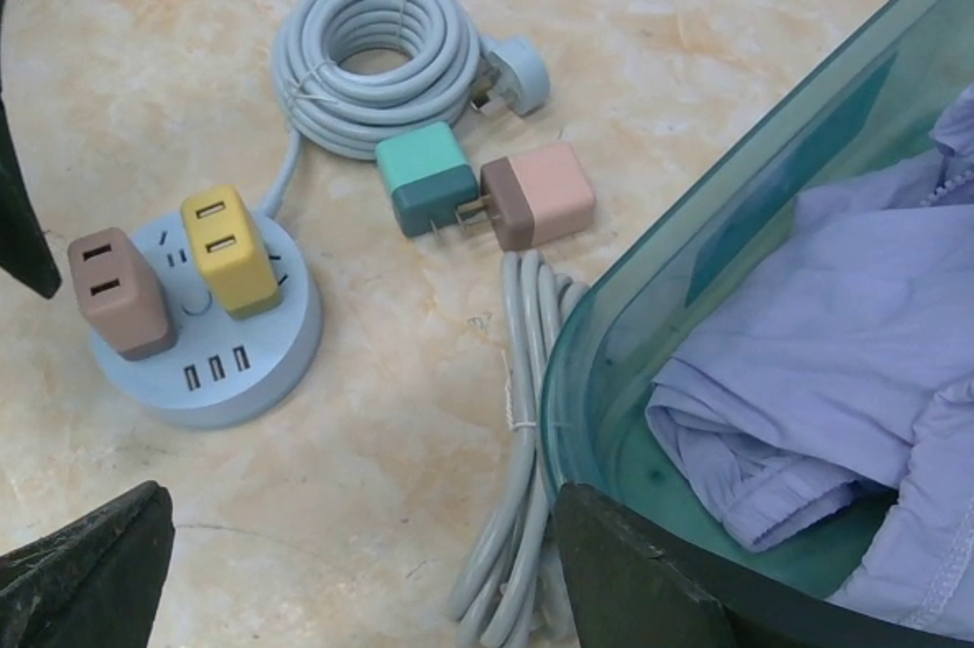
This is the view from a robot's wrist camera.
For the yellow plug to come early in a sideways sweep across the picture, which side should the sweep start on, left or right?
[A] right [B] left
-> [B]
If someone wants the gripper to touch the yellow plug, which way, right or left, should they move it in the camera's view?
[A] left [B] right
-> [A]
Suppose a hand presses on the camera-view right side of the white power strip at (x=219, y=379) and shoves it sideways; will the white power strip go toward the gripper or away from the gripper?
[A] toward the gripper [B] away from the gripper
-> [B]
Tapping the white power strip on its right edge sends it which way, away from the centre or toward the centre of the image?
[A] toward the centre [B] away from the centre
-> [B]
